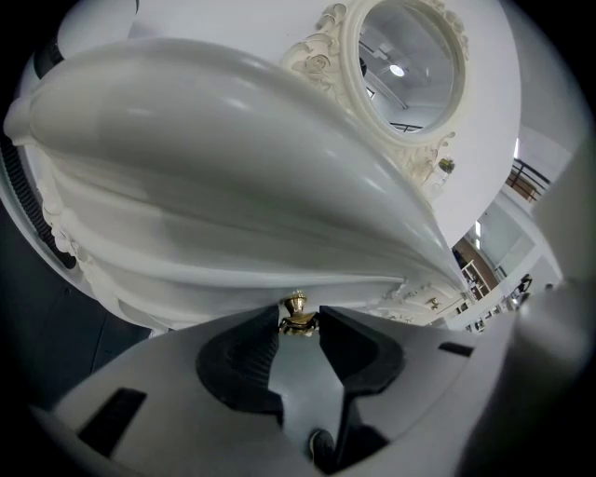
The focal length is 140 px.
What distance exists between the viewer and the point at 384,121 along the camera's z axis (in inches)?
12.48

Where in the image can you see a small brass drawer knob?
(298, 311)

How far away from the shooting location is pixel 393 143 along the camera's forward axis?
0.360 m

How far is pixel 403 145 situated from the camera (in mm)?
361

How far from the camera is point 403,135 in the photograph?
34.0cm

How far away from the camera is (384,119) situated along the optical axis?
1.033 feet
